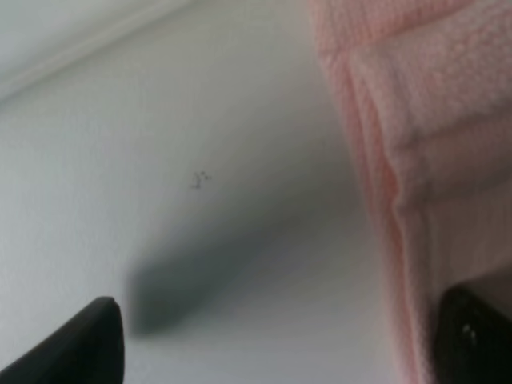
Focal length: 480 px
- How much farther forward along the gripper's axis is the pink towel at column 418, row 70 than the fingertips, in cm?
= 0.5
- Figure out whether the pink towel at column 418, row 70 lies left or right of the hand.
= right
